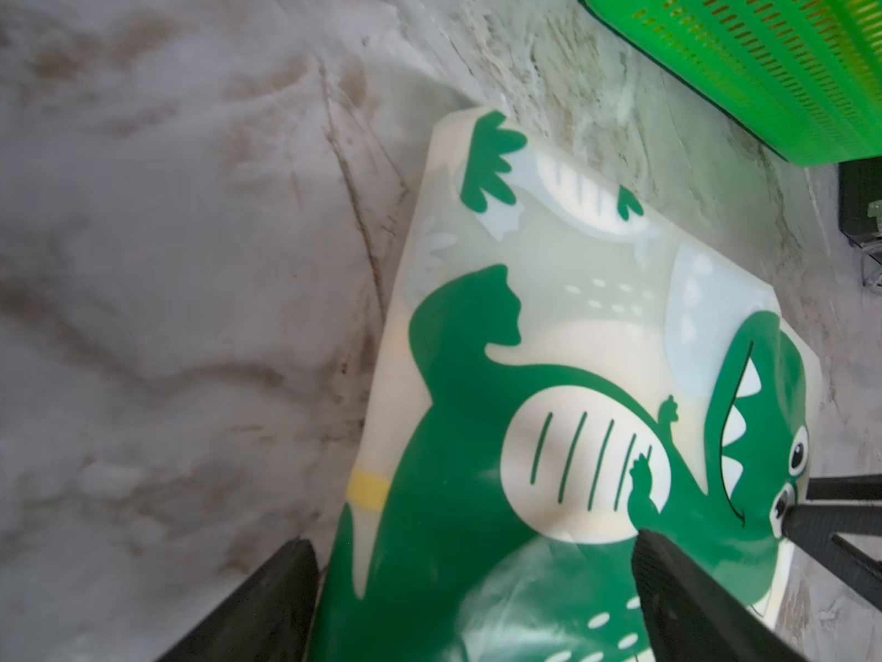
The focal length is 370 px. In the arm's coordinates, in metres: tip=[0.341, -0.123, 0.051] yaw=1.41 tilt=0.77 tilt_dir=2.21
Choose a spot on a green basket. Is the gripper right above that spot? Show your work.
Green basket: pixel (848, 79)
Going straight down, the gripper lands at: (477, 551)
Gap right in the image ≈ 0.200 m
Gap up in the image ≈ 0.178 m
Image right, in the arm's axes = (cos(yaw), sin(yaw)) = (cos(1.41), sin(1.41)) = (0.160, 0.987)
Image up, in the arm's axes = (-sin(yaw), cos(yaw)) = (-0.987, 0.160)
Move = gap right × image right + gap up × image up = 0.200 × (0.160, 0.987) + 0.178 × (-0.987, 0.160) = (-0.144, 0.226) m
Goal = tip + move = (0.341, -0.123) + (-0.144, 0.226) = (0.197, 0.103) m
Length of the move = √((-0.144)² + 0.226²) = 0.268 m
Lined up (within 0.02 m)? 0.268 ≥ 0.02, so no
